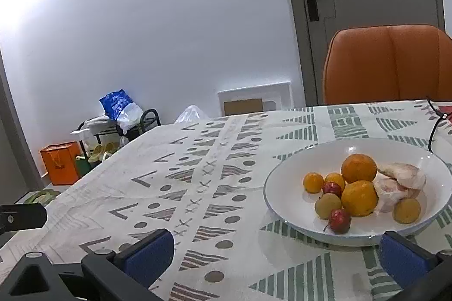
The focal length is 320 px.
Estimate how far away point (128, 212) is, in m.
0.416
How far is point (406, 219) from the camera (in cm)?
29.4
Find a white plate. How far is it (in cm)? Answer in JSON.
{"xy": [288, 200], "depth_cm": 35.6}
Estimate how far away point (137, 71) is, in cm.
199.5
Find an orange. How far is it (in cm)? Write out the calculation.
Position in the image: (360, 198)
Edge pixels: (353, 182), (364, 215)
Apparent span = √((364 − 353)² + (215 − 182)²) = 35 px
Physical span ≈ 3.6 cm
Distance from the camera = focal length × physical span ÷ apparent span = 320 × 3.6 ÷ 35 = 32.9 cm
